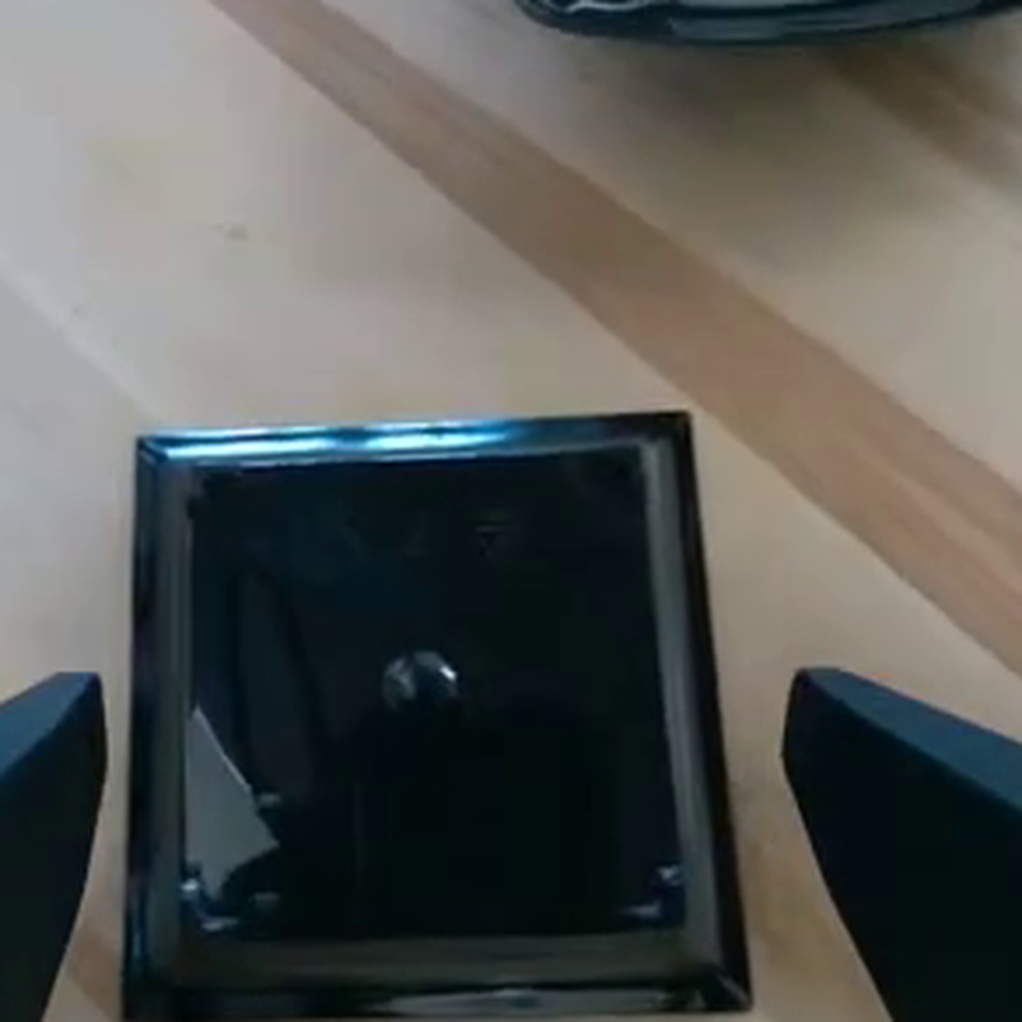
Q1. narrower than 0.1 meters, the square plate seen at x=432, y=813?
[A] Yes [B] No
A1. [A] Yes

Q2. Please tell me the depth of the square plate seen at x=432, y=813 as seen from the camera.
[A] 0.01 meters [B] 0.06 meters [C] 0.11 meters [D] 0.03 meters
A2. [C] 0.11 meters

